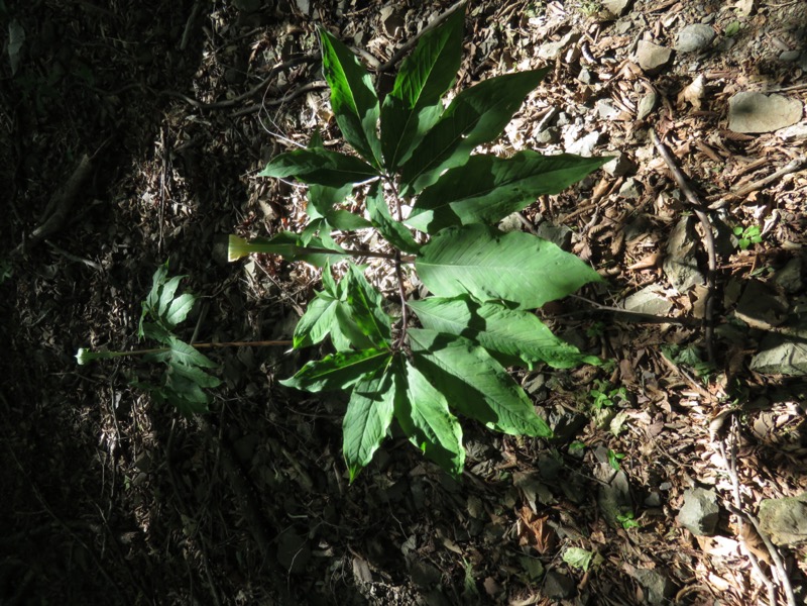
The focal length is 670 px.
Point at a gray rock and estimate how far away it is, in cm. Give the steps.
Location: (683, 256)
Edge pixels: (682, 292), (684, 217)
Size in pixels = sqrt((684 - 682)^2 + (292 - 217)^2) = 75 px
True size ≈ 8.2 cm
Distance from the camera = focal length * true size / size in pixels = 670 * 8.2 / 75 = 73.3 cm
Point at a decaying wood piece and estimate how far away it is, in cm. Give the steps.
Location: (706, 237)
Edge pixels: (652, 128), (712, 361)
Size in pixels = sqrt((712 - 652)^2 + (361 - 128)^2) = 241 px
True size ≈ 26.3 cm
Distance from the camera = focal length * true size / size in pixels = 670 * 26.3 / 241 = 73.1 cm
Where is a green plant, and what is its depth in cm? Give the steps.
Location: (427, 244)
Edge pixels: (419, 42), (443, 467)
Size in pixels = sqrt((443 - 419)^2 + (467 - 42)^2) = 426 px
True size ≈ 34.8 cm
Distance from the camera = focal length * true size / size in pixels = 670 * 34.8 / 426 = 54.7 cm
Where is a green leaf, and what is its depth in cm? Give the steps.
Location: (495, 187)
Edge pixels: (407, 219), (608, 159)
Size in pixels = sqrt((608 - 407)^2 + (219 - 159)^2) = 210 px
True size ≈ 17.0 cm
Distance from the camera = focal length * true size / size in pixels = 670 * 17.0 / 210 = 54.2 cm
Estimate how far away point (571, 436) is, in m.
0.772
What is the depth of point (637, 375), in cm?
75.0
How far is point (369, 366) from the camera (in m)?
0.561
